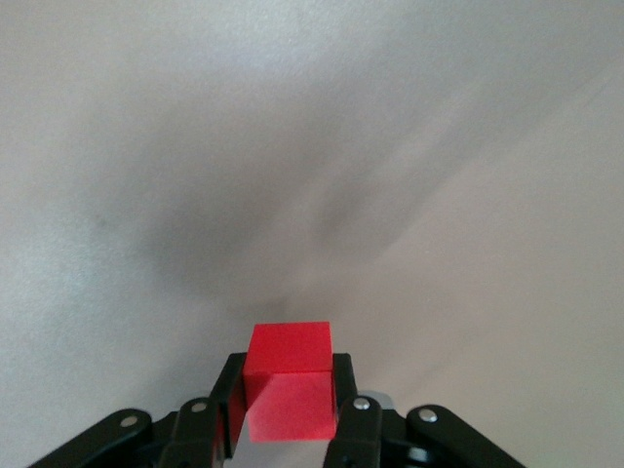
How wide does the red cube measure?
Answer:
around 1.3 in
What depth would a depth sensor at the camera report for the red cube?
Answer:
around 5.8 in
